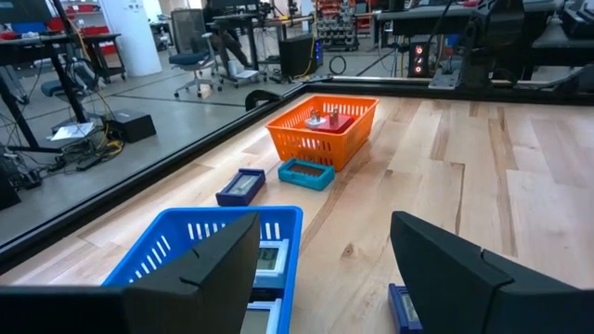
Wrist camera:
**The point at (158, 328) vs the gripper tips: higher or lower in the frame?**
The point at (158, 328) is lower in the frame.

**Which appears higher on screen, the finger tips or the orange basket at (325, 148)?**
The orange basket at (325, 148) is higher in the image.

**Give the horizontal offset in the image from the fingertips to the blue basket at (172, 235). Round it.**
Looks like 11 cm left.

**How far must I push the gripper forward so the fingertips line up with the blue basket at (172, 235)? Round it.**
About 11 cm, forward only.

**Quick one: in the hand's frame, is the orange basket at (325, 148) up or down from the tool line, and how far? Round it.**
Move the gripper 5 cm down.

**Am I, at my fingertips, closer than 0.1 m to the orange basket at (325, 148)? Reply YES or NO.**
NO

